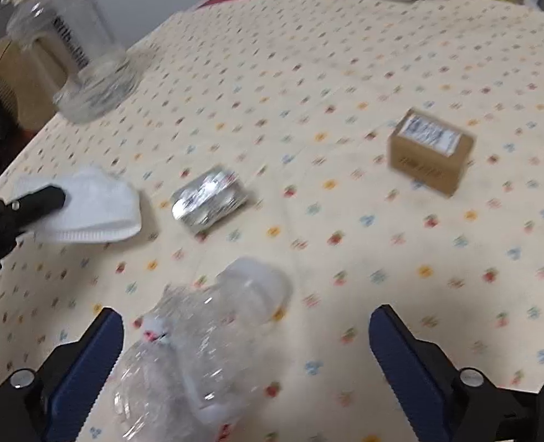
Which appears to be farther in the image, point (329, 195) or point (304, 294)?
point (329, 195)

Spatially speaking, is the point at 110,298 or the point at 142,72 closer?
the point at 110,298

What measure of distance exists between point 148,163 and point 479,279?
0.256 metres

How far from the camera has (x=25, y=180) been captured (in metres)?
0.199

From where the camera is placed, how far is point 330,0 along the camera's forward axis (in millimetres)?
416

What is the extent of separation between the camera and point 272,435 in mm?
131

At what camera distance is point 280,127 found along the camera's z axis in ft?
0.843

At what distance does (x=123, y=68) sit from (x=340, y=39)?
26.2cm

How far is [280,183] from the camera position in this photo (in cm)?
22.0

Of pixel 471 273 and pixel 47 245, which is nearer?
pixel 471 273

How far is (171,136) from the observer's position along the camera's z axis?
288 millimetres

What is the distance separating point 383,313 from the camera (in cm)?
10.2

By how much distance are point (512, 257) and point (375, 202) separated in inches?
3.45

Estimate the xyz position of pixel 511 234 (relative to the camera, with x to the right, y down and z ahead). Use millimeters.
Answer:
(136, 8, 158)

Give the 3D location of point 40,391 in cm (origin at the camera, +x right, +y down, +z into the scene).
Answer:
(-5.5, 4.2, 6.1)

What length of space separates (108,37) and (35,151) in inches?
7.11

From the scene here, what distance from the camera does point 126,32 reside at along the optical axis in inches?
48.28
